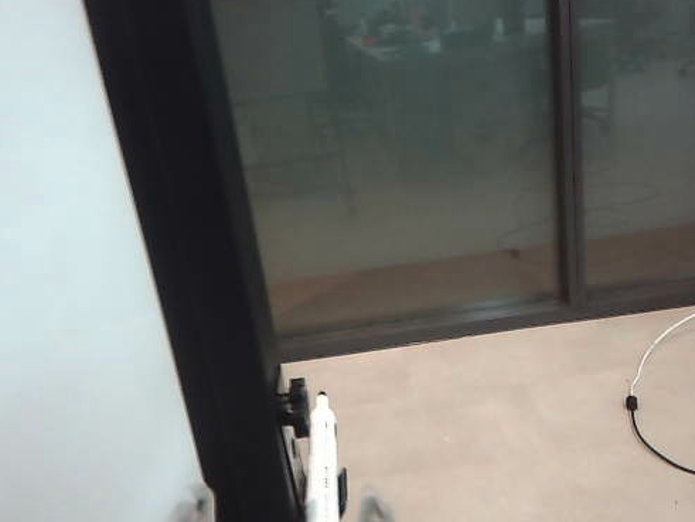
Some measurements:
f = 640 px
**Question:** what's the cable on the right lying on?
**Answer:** the floor

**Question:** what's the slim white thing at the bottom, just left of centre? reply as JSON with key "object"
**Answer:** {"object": "marker pen"}

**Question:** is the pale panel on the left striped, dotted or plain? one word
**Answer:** plain

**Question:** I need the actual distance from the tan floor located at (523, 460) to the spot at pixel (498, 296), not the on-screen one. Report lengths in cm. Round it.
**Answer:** Approx. 71 cm

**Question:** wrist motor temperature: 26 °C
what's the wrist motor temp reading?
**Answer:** 26 °C

